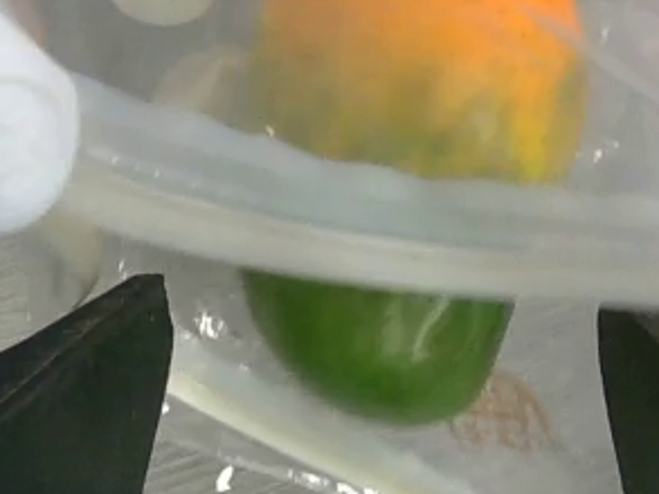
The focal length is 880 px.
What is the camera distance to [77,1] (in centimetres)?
21.9

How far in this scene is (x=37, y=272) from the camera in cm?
23.7

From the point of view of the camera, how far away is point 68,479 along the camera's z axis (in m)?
0.107

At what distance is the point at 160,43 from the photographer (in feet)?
0.738

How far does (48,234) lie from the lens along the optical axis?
0.236 meters

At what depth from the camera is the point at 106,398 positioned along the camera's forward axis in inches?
4.71

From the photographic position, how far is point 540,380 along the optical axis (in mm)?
354

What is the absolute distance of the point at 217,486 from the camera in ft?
0.945

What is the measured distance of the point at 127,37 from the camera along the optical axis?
22.4cm
